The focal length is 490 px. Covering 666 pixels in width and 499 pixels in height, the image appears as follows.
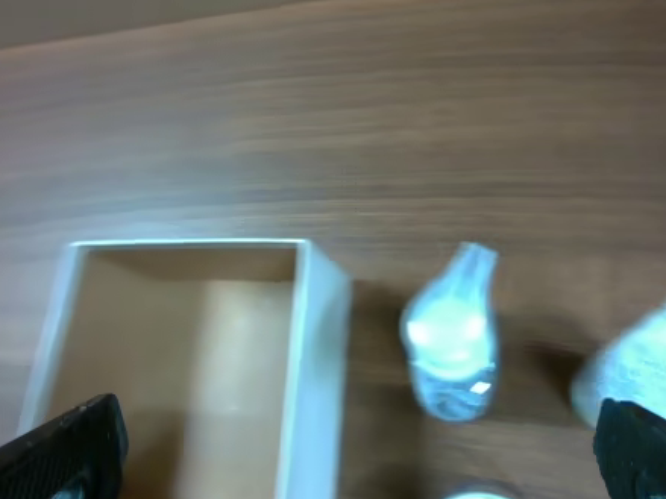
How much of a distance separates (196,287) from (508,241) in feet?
0.891

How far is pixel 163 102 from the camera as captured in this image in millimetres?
538

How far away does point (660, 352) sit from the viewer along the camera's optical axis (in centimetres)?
19.6

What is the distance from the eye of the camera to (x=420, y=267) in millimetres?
396

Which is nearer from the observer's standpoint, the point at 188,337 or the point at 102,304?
the point at 102,304

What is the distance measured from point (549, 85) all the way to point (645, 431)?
1.314 ft

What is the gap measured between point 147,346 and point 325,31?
0.350 meters

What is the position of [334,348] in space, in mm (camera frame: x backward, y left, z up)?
(-364, -2, -72)

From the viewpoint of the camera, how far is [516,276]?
370mm

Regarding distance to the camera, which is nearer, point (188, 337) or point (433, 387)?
point (433, 387)

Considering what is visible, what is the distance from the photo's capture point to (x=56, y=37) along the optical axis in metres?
0.616

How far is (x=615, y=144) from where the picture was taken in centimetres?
37.8

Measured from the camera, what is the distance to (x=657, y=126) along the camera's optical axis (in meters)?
0.372

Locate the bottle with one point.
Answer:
[449, 334]

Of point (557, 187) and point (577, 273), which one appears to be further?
point (557, 187)

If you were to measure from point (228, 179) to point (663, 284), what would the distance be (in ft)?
1.246

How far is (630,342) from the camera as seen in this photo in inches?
8.88

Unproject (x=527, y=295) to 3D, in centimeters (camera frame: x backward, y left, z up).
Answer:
(-36.4, -14.8, -3.5)
